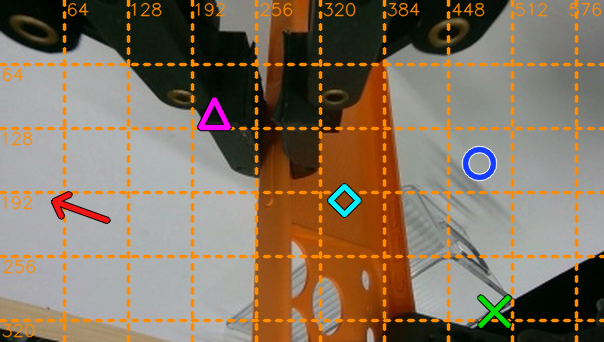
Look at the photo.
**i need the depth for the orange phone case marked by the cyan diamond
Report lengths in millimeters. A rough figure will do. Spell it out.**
One hundred twelve millimetres.

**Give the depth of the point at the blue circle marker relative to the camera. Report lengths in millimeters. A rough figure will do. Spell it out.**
Two hundred fifty-nine millimetres.

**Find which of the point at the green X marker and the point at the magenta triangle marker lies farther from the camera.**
The point at the green X marker.

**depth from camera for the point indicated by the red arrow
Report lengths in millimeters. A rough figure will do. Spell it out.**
Two hundred forty-five millimetres.

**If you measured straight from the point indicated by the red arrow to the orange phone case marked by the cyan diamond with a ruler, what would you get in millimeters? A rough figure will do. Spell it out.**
Two hundred thirty-five millimetres.

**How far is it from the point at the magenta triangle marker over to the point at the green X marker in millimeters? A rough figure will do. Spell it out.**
Two hundred seventy-six millimetres.

